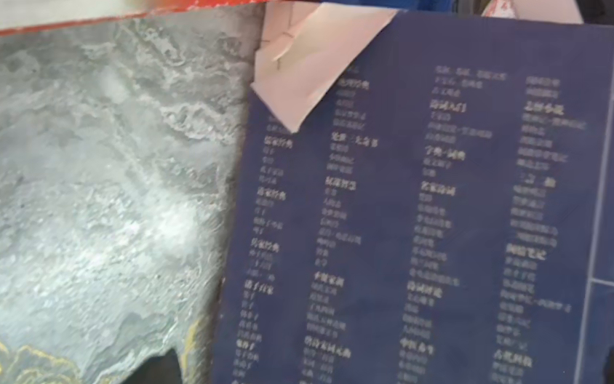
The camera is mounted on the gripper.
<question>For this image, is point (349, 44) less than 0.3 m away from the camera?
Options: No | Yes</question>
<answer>Yes</answer>
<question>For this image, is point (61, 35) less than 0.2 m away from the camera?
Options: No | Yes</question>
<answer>Yes</answer>
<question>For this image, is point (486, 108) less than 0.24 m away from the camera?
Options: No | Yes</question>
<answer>Yes</answer>
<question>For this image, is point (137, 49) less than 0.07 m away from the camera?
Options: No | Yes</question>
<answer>No</answer>
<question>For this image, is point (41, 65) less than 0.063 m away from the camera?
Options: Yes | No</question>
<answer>No</answer>
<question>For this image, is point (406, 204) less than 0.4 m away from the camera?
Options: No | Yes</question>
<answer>Yes</answer>
